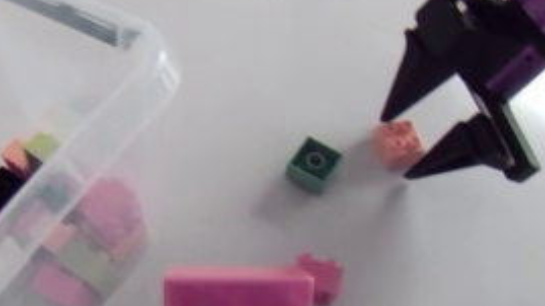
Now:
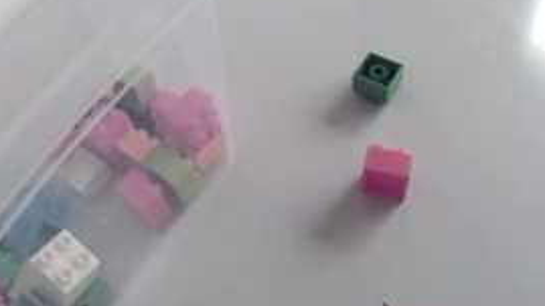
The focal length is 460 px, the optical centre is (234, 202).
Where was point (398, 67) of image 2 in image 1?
[337, 157]
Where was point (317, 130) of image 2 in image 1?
[244, 220]
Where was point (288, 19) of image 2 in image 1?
[222, 76]
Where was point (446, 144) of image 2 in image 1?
[378, 242]
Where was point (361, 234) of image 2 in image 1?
out of view
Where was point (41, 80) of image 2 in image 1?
out of view
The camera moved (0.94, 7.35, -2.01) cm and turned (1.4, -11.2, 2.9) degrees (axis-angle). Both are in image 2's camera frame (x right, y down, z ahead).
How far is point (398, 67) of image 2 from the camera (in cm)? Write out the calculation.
Same point in image 1: (337, 157)
Lens distortion: too large to triangulate
Depth: about 33.8 cm
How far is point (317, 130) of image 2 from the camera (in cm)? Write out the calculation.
Same point in image 1: (244, 220)
Lens distortion: small
Corrected for the turn = (244, 220) rotated by (-1.4, 11.2, -2.9) degrees = (337, 229)
Parallax in y = 229 - 130 = 99 px
Pixels from centre = 229 - 202 = 27 px
Depth = (focal length * move down - pixels from centre * move ahead) / parallax = (460 * 7.35 - 27 * (-2.01)) / 99 = (3381 - (-54.27)) / 99 = 3435.27 / 99 = 34.7 cm
